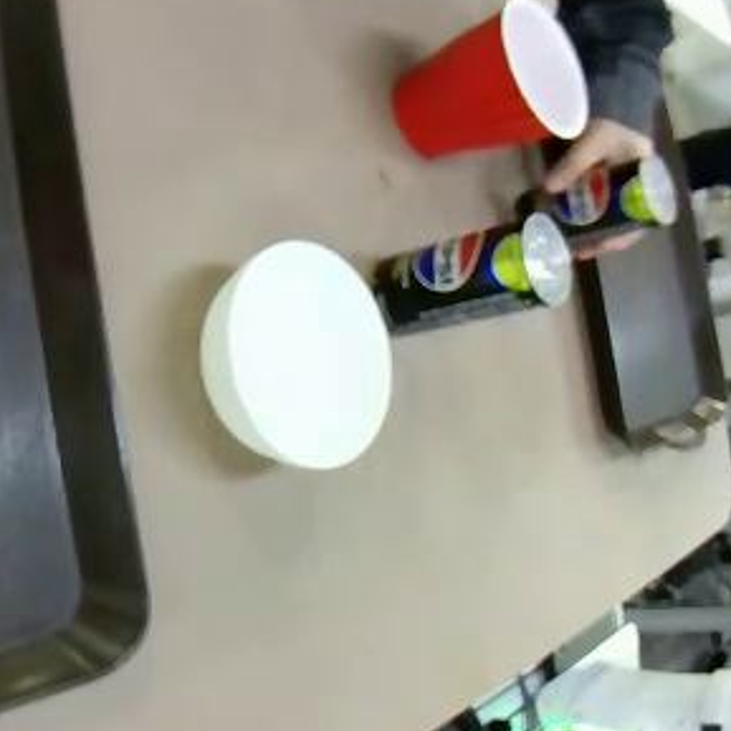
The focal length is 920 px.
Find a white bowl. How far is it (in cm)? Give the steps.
Position in the image: (297, 337)
Endpoints: (297, 241), (297, 466)
Size in the image = 466 − 241 = 225 px
Physical size ≈ 11.1 cm
Distance from the camera = focal length × physical size / size in the image = 920 × 11.1 / 225 = 45.4 cm
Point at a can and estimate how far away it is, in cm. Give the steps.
Position in the image: (476, 274)
Endpoints: (461, 235), (486, 317)
Size in the image = √((486 − 461)² + (317 − 235)²) = 86 px
Physical size ≈ 5.0 cm
Distance from the camera = focal length × physical size / size in the image = 920 × 5.0 / 86 = 53.5 cm
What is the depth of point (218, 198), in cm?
48.5
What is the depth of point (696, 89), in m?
3.541
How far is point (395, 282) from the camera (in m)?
0.543
